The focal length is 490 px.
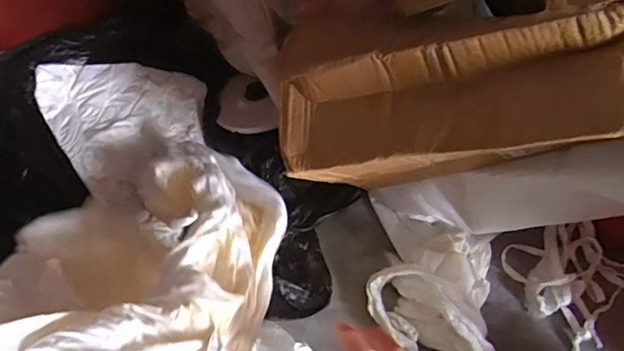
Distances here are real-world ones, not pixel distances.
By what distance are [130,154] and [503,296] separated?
21.94 inches

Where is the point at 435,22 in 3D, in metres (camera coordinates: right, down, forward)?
(0.127, -0.157, 0.516)

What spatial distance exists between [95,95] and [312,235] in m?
0.373

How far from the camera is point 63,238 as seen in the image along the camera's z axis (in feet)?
1.669

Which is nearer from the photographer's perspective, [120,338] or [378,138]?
[120,338]

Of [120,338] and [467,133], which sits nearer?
[120,338]

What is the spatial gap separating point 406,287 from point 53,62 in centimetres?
58.8

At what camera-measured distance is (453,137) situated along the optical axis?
1.375 ft

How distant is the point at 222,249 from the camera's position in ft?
1.567

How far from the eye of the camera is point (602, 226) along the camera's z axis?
2.296ft

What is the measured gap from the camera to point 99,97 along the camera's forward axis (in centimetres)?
71.7

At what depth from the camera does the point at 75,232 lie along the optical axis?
0.528 m

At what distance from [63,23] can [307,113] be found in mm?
455

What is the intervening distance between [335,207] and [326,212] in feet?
0.052

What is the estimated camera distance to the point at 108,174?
656 millimetres

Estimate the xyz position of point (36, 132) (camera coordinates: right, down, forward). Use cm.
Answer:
(-35.9, -5.6, 64.8)

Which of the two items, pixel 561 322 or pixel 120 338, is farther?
pixel 561 322

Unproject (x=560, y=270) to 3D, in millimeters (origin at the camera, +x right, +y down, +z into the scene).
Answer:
(349, 133, 688)

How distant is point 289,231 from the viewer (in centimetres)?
72.3

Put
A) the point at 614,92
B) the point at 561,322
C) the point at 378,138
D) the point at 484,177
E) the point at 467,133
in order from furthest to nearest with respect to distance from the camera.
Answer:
the point at 561,322 > the point at 484,177 > the point at 378,138 > the point at 467,133 > the point at 614,92

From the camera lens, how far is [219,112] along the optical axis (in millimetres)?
797

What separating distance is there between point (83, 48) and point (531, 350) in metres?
0.757

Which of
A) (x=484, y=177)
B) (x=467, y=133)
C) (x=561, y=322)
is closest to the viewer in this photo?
(x=467, y=133)
